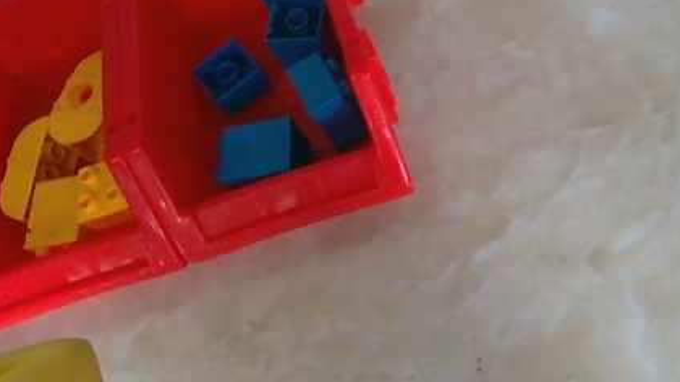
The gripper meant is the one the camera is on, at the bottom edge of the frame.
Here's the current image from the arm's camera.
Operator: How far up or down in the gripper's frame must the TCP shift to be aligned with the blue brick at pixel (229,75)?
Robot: Down: 6.0 cm.
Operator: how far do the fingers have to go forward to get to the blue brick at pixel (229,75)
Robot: ~28.3 cm.
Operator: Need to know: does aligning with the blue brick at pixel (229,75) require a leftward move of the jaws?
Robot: Yes.
